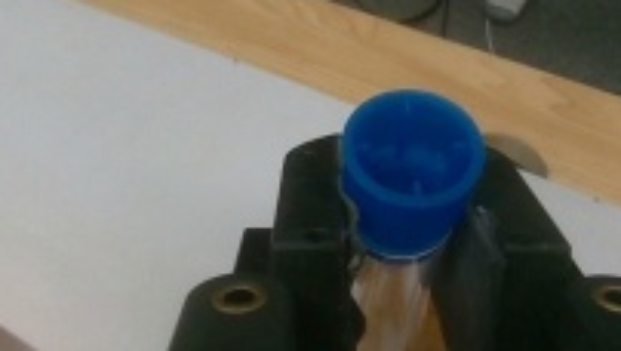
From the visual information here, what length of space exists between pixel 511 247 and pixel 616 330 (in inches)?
0.54

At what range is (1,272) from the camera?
28.9cm

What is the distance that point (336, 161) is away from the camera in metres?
0.095

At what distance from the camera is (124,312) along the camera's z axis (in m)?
0.275

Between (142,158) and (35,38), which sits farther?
(35,38)

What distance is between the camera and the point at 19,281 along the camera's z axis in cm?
28.6

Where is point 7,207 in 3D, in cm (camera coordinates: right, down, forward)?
(-13.9, 1.5, 31.0)

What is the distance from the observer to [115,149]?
332 mm

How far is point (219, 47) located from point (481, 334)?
35.5 cm

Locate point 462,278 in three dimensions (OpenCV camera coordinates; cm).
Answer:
(2.0, 1.3, 8.6)

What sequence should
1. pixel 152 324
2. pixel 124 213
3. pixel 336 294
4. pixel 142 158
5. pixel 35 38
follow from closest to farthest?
pixel 336 294
pixel 152 324
pixel 124 213
pixel 142 158
pixel 35 38

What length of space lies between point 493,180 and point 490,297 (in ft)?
0.064

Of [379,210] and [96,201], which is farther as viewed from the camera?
[96,201]

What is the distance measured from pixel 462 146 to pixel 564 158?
0.285m

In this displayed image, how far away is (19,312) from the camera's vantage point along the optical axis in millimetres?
277

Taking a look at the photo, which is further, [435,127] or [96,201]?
[96,201]

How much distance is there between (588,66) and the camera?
129.7 centimetres

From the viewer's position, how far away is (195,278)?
11.19 inches

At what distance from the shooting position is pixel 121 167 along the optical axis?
1.065 ft

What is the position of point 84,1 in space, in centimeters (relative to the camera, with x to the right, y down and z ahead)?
(-15.0, -11.6, 44.5)

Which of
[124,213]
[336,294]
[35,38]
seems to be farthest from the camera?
[35,38]

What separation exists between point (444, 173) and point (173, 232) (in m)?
0.224

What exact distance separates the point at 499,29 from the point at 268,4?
1.046 metres
